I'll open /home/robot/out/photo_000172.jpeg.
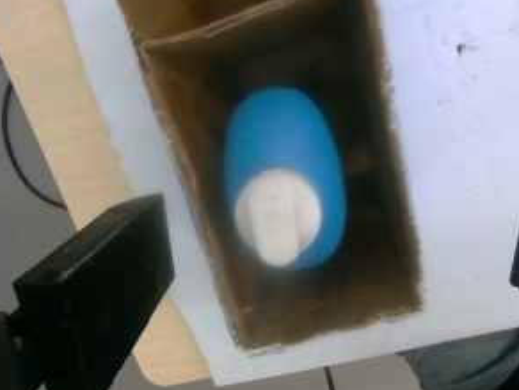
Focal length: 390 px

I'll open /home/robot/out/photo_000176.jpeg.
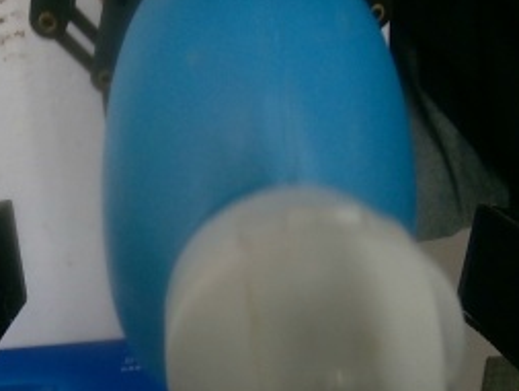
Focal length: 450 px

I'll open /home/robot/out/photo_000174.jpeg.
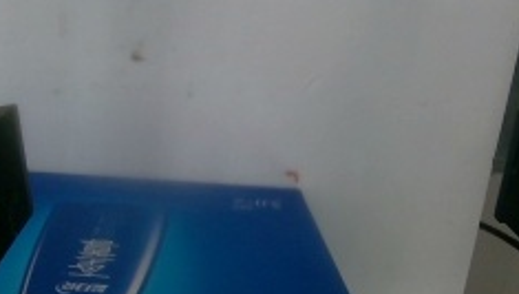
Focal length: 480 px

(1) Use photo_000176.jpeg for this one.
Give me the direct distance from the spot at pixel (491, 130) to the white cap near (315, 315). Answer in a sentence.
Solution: As the crow flies, the spot at pixel (491, 130) to the white cap near (315, 315) is 0.371 m.
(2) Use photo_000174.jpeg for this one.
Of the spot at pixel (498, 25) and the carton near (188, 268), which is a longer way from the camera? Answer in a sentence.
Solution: Given the spot at pixel (498, 25) and the carton near (188, 268), the farther one from the lens is the spot at pixel (498, 25).
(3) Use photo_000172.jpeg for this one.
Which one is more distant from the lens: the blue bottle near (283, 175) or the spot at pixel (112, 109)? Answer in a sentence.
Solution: Between the blue bottle near (283, 175) and the spot at pixel (112, 109), the object deeper in the scene is the spot at pixel (112, 109).
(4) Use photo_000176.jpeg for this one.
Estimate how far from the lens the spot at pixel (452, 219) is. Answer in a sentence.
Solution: The distance between the lens and the spot at pixel (452, 219) is 0.443 m.
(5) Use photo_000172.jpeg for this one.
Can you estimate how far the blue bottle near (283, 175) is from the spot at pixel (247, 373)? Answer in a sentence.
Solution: Measured in 3D, the distance from the spot at pixel (247, 373) to the blue bottle near (283, 175) is 0.318 m.
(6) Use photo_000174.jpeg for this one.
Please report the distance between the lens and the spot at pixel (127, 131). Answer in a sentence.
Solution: The distance from the camera to the spot at pixel (127, 131) is 0.321 m.
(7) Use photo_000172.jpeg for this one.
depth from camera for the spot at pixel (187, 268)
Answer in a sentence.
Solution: The z-distance from the camera to the spot at pixel (187, 268) is 0.378 m.
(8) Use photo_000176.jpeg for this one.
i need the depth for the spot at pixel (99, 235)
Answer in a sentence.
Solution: The spot at pixel (99, 235) is at a depth of 0.290 m.
